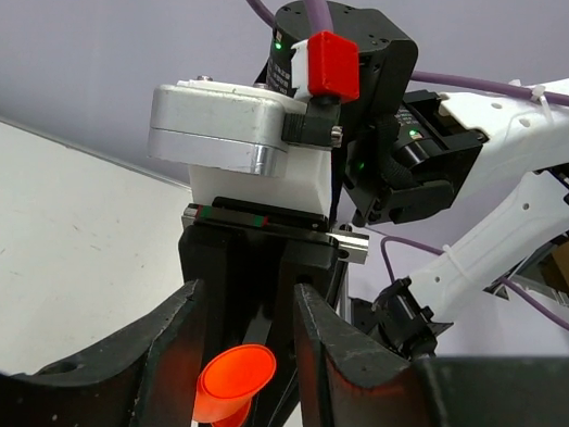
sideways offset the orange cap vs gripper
left 0.004 meters
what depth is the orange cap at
~0.134 meters
